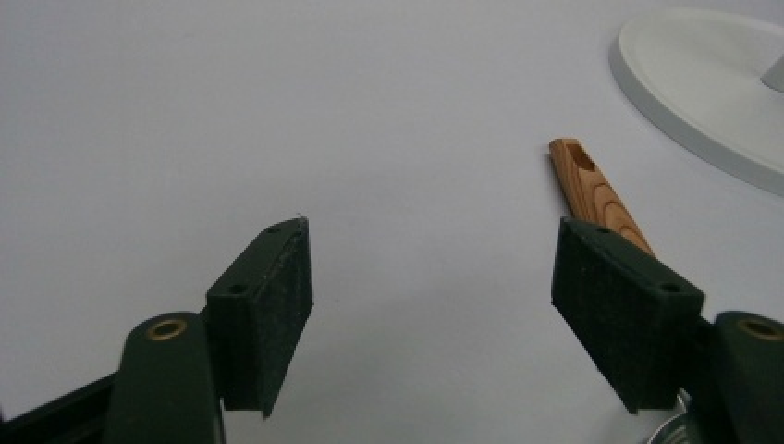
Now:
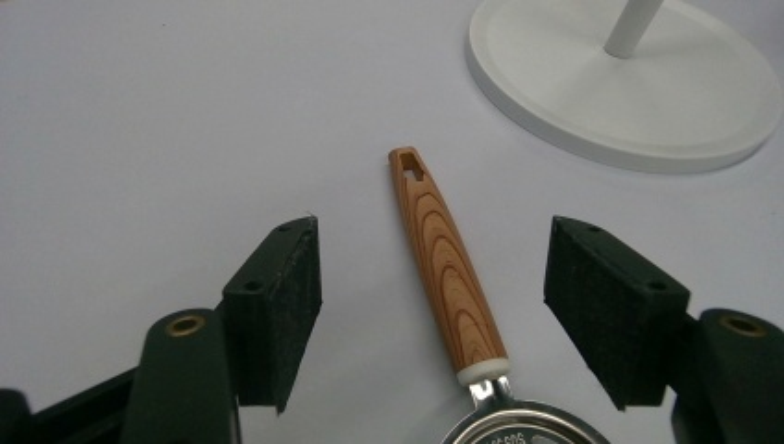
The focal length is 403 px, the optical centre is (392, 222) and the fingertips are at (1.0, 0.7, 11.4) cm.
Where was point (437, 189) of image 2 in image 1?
[607, 182]
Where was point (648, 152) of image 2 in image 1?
out of view
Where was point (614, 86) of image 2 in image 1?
[775, 115]
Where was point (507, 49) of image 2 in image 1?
[659, 65]
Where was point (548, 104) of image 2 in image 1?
[709, 123]
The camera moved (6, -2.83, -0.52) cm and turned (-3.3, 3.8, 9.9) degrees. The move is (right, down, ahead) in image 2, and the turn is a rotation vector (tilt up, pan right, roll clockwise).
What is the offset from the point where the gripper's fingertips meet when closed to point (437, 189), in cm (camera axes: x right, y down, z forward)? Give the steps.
Match in image 1: (607, 182)
Lens distortion: small
Corrected for the turn = (607, 182) rotated by (3.3, -3.8, -9.9) degrees = (564, 127)
Disparity in x = 564 − 437 = 127 px
Pixels from centre = 564 − 392 = 172 px
Depth = (focal length × move right − pixels from centre × move ahead) ÷ disparity = (403 × 6 − 172 × (-0.52)) ÷ 127 = (2418 − (-89.44)) ÷ 127 = 2507.44 ÷ 127 = 19.7 cm
Right of the camera = (x − centre x) × depth ÷ focal length = (437 − 392) × 19.7 ÷ 403 = 2.2 cm
Down from the camera = (y − centre y) × depth ÷ focal length = (189 − 222) × 19.7 ÷ 403 = -1.6 cm
From the fingertips = (right, down, depth) − fingertips = (2.2, -1.6, 19.7) − (1.0, 0.7, 11.4) = (1.2, -2.3, 8.3) cm
Would the fingertips close on that exact spot? no
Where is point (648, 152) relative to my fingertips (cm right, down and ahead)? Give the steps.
Match in image 1: out of view, so can't triangulate
Depth ≈ 22.0 cm
Right of the camera = (x − centre x) × depth ÷ focal length = (648 − 392) × 22.0 ÷ 403 = 14.0 cm
Down from the camera = (y − centre y) × depth ÷ focal length = (152 − 222) × 22.0 ÷ 403 = -3.8 cm
From the fingertips = (right, down, depth) − fingertips = (14.0, -3.8, 22.0) − (1.0, 0.7, 11.4) = (13.0, -4.5, 10.6) cm
Would the fingertips close on that exact spot? no
